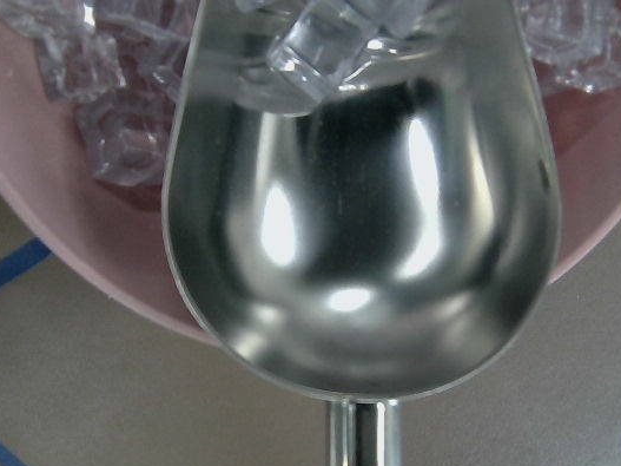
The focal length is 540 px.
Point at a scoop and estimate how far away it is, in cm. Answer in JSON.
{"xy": [363, 241], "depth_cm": 13.9}
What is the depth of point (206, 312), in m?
0.130
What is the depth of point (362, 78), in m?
0.142
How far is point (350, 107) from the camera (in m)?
0.142
